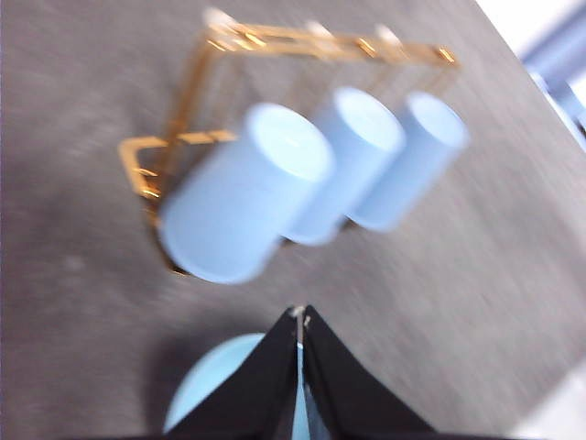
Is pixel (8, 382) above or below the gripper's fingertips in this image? below
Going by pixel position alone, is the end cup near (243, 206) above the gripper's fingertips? yes
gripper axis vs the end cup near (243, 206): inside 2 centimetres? no
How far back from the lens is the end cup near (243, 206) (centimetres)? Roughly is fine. 25 centimetres
